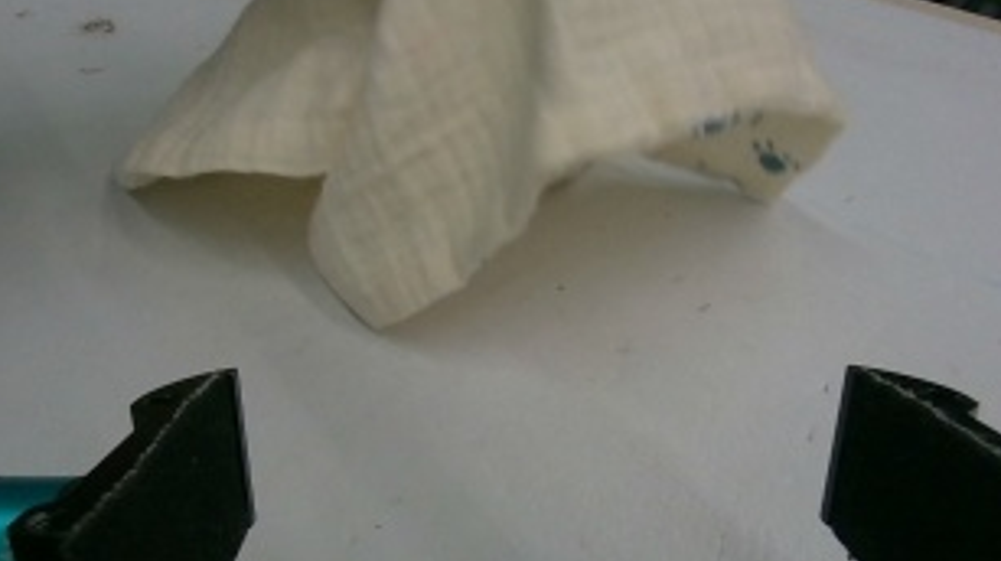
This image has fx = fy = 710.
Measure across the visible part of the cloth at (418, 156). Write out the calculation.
True size ≈ 23.8 cm
Endpoints: (128, 156), (816, 156)
Size in pixels = 816 − 128 = 688 px
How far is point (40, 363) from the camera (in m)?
0.205
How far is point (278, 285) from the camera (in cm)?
22.7
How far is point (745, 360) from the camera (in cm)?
20.0
